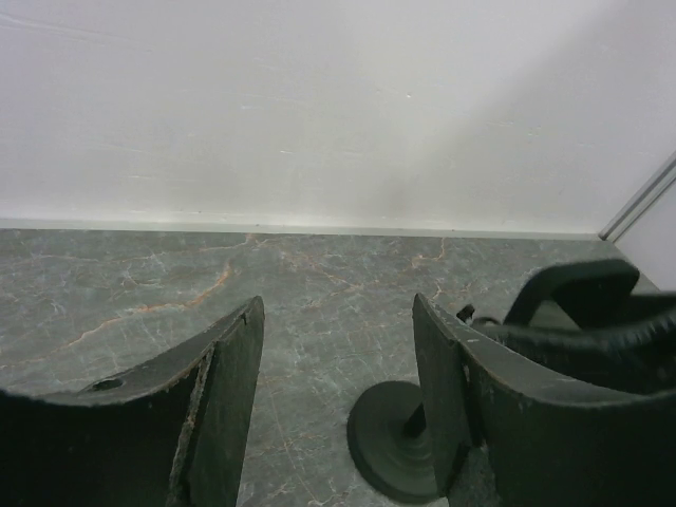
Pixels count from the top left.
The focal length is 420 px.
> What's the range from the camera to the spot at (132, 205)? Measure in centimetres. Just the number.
49.6
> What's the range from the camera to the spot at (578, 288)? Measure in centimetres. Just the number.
19.6
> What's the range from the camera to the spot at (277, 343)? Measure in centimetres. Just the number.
42.9
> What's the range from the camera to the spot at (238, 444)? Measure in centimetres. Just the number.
11.2
